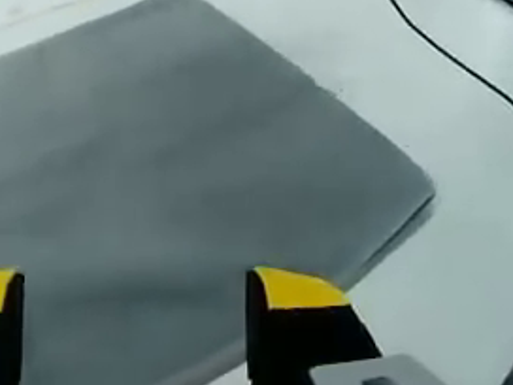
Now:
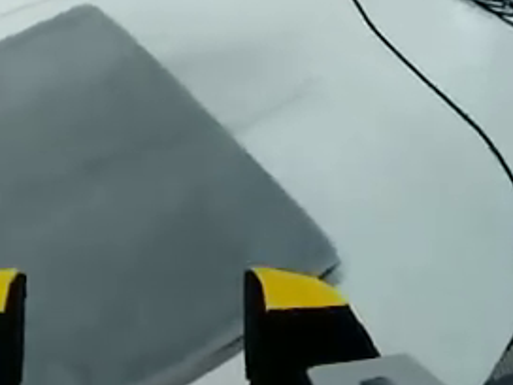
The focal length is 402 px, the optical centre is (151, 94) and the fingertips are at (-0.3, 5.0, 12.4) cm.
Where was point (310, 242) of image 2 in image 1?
[408, 194]
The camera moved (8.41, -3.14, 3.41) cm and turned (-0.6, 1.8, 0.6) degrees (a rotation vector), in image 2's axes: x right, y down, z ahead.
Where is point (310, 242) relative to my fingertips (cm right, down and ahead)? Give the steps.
Match in image 1: (408, 194)
Lens distortion: too large to triangulate
Estimated depth: about 21.9 cm
Right of the camera: about 9.7 cm
Down from the camera: about 9.0 cm
From the fingertips = (right, down, depth) - fingertips = (9.7, 9.0, 21.9) - (-0.3, 5.0, 12.4) = (10.0, 4.0, 9.5) cm
Between the fingers? no
